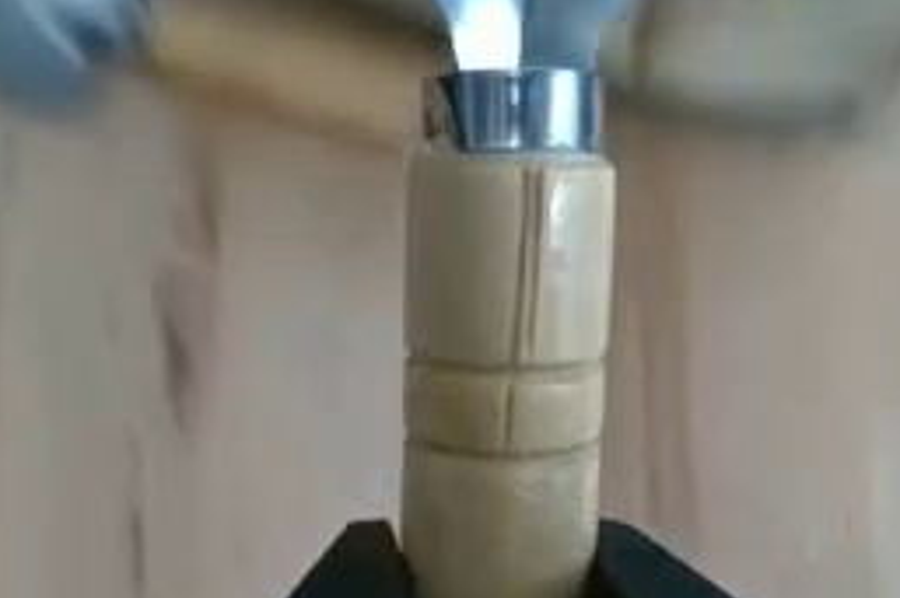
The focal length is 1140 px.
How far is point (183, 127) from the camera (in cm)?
24.4
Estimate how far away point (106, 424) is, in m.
0.23
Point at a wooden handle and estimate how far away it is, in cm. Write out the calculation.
Position in the image: (509, 215)
Edge pixels: (413, 573), (581, 577)
Size in the image = √((581 − 413)² + (577 − 573)²) = 168 px
Real size ≈ 1.4 cm
Depth = focal length × real size / size in the image = 1140 × 1.4 / 168 = 9.5 cm
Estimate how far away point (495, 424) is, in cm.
9.0
